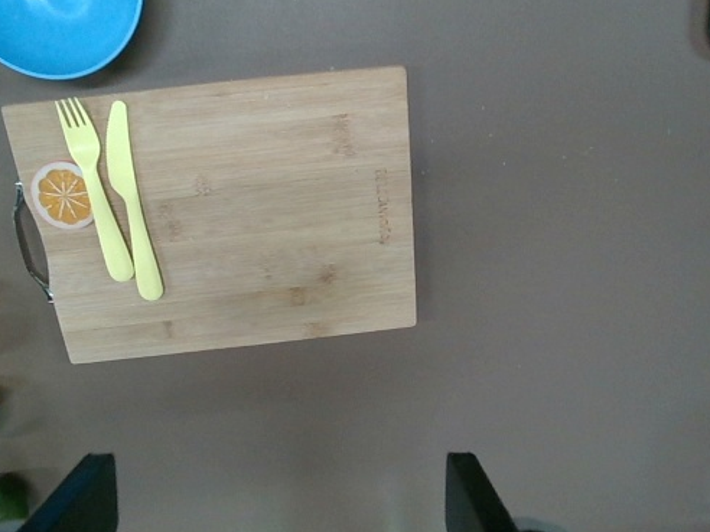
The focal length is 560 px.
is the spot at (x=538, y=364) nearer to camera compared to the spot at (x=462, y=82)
nope
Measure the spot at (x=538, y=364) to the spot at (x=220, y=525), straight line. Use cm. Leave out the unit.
38.2
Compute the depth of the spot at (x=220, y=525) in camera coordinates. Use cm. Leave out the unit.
60.5
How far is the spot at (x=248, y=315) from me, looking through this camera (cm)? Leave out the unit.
50.9
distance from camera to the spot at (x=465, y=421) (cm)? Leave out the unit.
59.6
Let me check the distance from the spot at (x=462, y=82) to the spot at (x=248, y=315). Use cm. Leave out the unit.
27.6
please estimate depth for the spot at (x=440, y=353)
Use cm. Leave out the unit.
56.3
